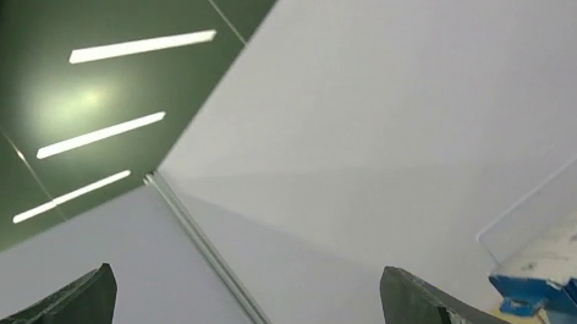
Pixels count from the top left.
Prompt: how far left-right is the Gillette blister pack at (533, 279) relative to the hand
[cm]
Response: Maybe 22.7 cm right.

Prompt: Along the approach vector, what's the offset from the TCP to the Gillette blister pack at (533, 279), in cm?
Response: Close to 12.3 cm.

